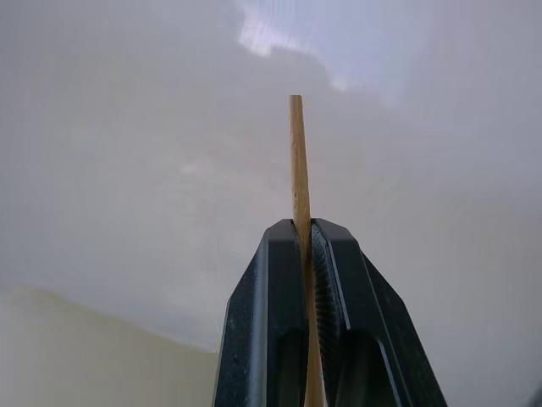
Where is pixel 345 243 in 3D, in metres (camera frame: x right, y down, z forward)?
(0.017, 0.009, 0.075)

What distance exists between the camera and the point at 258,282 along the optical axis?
2.61 inches

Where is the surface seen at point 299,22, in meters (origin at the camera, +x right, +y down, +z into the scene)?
(0.035, -0.224, 0.405)

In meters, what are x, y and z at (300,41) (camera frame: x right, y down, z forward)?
(0.037, -0.207, 0.417)

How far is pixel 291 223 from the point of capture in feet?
0.314

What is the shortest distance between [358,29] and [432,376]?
42.5 centimetres

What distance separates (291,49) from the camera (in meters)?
0.422

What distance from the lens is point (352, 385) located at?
0.065m

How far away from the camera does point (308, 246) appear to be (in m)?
0.092

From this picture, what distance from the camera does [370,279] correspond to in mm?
69

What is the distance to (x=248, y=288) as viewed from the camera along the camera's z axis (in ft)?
0.219

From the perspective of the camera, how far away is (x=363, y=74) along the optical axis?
0.412 m

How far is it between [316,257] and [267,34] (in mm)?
402

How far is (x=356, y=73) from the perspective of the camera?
41.4 centimetres
